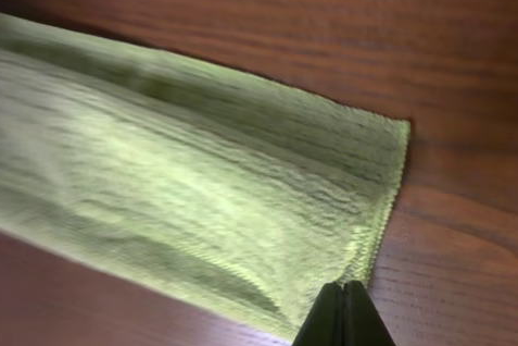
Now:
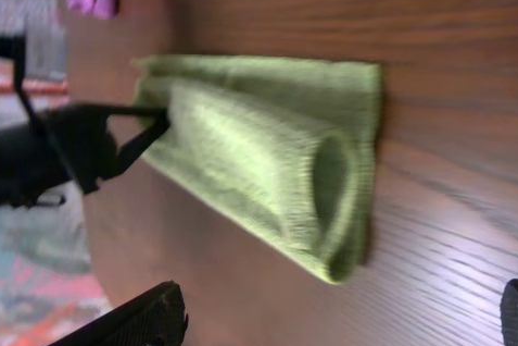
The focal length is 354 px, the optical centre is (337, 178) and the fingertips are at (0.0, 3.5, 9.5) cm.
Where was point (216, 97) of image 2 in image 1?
[138, 110]
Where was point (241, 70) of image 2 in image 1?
[167, 71]
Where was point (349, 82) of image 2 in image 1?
[374, 133]
